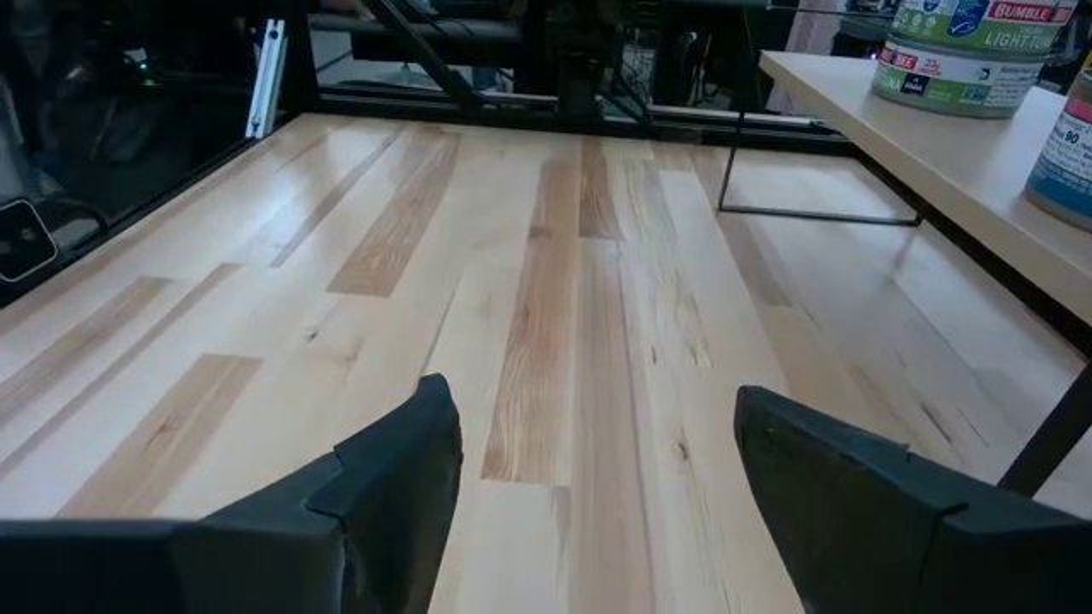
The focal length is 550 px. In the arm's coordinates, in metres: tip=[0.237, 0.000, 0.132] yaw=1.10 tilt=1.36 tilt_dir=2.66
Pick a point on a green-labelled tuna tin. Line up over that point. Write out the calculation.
Green-labelled tuna tin: at (949, 82)
Going straight down, the gripper lands: below the picture
Offset right in the picture ≈ 0.214 m
Offset up in the picture ≈ 0.258 m
Picture right, in the arm's axes = (cos(yaw), sin(yaw)) = (cos(1.10), sin(1.10)) = (0.454, 0.891)
Picture up, in the arm's axes = (-sin(yaw), cos(yaw)) = (-0.891, 0.454)
Move = offset right * picture right + offset up * picture up = 0.214 * (0.454, 0.891) + 0.258 * (-0.891, 0.454) = (-0.133, 0.308) m
Goal = tip + move = (0.237, 0.000) + (-0.133, 0.308) = (0.104, 0.308) m
Length of the move = sqrt((-0.133)^2 + 0.308^2) = 0.335 m
Lined up before moving (within 0.02 m)? 0.335 >= 0.02, so no
